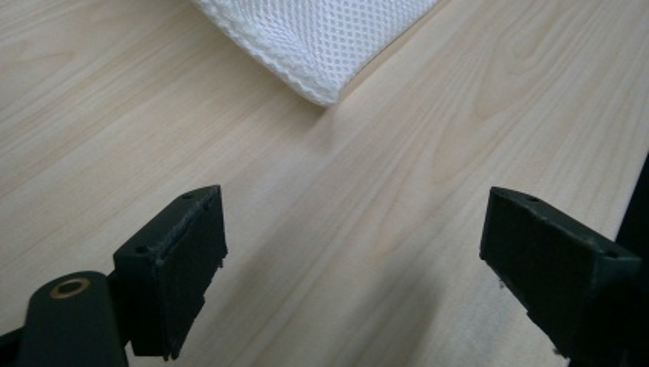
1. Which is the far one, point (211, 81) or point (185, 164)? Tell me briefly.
Point (211, 81), by depth.
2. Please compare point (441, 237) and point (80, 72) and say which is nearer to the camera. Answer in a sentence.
Point (441, 237) is closest.
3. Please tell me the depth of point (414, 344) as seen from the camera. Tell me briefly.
4.3 inches, roughly.
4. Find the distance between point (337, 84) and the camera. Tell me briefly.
Around 6.0 inches.
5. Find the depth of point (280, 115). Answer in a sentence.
The depth is 5.8 inches.
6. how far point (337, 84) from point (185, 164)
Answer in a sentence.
I'd say 2.9 inches.
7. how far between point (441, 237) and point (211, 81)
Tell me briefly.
Approximately 4.8 inches.
